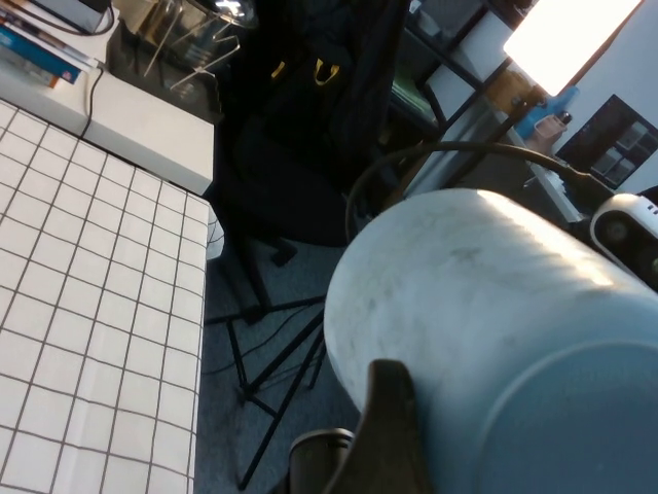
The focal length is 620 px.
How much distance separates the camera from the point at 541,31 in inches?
40.78

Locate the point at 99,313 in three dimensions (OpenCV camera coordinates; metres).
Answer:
(-0.235, 0.061, 0.651)

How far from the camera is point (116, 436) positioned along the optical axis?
57.0cm

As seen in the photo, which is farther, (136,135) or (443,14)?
(443,14)

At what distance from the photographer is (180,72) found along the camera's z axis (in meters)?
1.05

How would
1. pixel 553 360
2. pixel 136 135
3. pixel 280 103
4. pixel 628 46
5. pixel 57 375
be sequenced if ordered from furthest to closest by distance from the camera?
pixel 628 46, pixel 280 103, pixel 136 135, pixel 57 375, pixel 553 360

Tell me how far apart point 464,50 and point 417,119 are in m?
0.51

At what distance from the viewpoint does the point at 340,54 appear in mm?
1487

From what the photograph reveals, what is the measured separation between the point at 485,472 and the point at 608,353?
2.6 cm

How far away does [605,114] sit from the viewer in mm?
2403

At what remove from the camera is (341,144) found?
5.168 ft

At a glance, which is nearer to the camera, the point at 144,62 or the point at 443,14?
the point at 144,62

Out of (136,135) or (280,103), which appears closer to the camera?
(136,135)

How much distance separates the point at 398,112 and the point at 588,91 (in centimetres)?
79.1

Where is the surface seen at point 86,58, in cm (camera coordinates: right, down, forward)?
(-30.7, -25.4, 80.8)

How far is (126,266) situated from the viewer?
72.5 centimetres

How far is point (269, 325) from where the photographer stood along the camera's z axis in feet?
6.68

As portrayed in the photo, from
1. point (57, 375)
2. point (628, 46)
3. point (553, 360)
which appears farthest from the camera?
point (628, 46)

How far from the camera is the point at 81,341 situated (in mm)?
613

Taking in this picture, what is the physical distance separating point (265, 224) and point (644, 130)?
160.4 centimetres

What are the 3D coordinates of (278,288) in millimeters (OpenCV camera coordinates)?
(-166, 118, 2182)

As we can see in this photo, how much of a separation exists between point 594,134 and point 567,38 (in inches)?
61.65

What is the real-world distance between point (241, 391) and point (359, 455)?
5.737 ft
